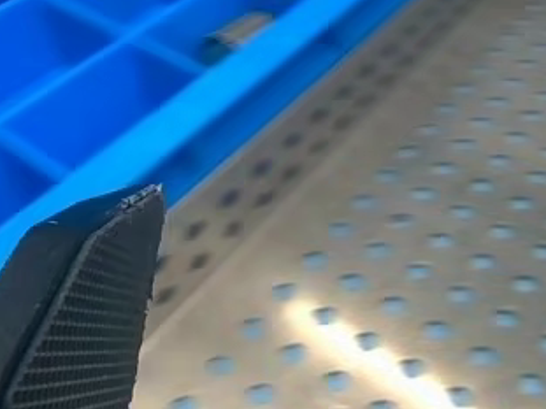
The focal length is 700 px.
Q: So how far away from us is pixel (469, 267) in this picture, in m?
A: ~0.234 m.
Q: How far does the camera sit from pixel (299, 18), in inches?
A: ~9.6 in.
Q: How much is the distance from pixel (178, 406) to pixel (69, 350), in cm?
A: ~14.2 cm.
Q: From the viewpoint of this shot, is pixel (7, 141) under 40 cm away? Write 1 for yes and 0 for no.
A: 1
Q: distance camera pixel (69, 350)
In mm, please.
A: ~71 mm.
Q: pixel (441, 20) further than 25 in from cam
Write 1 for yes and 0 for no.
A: 0
